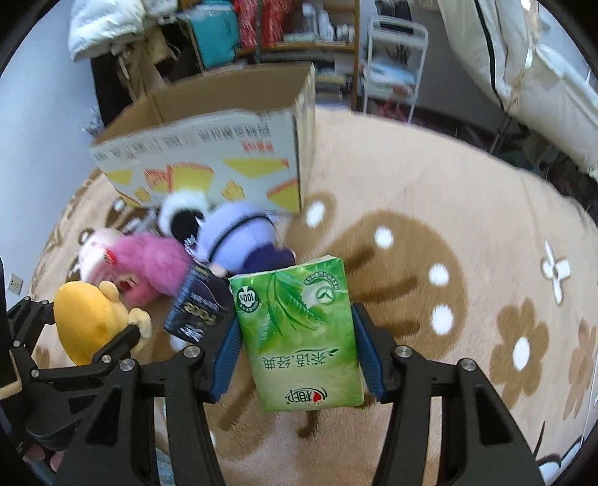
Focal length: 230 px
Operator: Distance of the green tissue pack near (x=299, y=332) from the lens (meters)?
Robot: 0.094 meters
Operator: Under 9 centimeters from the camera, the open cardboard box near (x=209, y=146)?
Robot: no
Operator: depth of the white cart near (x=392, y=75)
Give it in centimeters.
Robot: 59.1 centimeters
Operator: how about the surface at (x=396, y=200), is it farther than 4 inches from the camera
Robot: yes
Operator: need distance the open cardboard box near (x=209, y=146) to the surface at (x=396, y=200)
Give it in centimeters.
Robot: 19.7 centimeters
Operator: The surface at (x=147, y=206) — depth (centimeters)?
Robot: 25.4 centimeters
